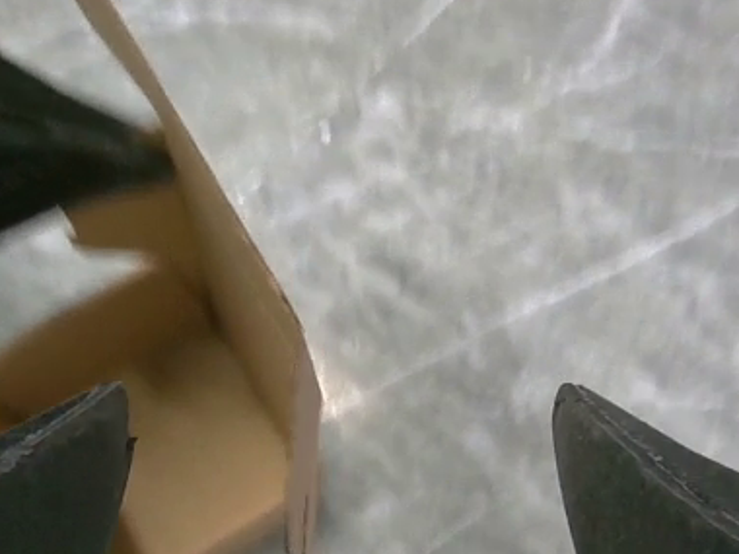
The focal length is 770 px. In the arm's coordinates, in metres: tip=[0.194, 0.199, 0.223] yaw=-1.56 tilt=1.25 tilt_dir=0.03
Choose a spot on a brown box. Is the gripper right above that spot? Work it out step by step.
Brown box: at (199, 333)
Where the gripper would land: (376, 523)
Gap right in the picture ≈ -0.087 m
Gap up in the picture ≈ 0.090 m
Picture right, in the arm's axes = (cos(yaw), sin(yaw)) = (cos(-1.56), sin(-1.56)) = (0.011, -1.000)
Picture up, in the arm's axes = (-sin(yaw), cos(yaw)) = (1.000, 0.011)
Move = gap right × picture right + gap up × picture up = -0.087 × (0.011, -1.000) + 0.090 × (1.000, 0.011) = (0.089, 0.088) m
Target = tip + move = (0.194, 0.199) + (0.089, 0.088) = (0.283, 0.287) m
Distance to move = √(0.089² + 0.088²) = 0.125 m
Lined up (within 0.02 m)? 0.125 ≥ 0.02, so no
